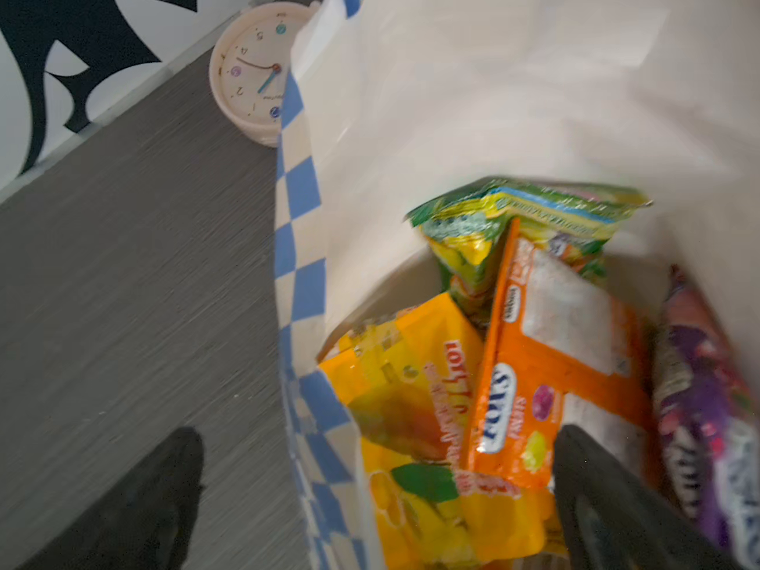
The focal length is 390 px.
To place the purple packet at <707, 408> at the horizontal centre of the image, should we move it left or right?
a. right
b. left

b

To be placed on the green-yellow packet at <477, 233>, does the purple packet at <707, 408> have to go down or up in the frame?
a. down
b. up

b

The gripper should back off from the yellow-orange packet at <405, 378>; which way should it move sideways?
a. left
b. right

a

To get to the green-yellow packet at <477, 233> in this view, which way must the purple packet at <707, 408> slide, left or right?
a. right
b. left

b

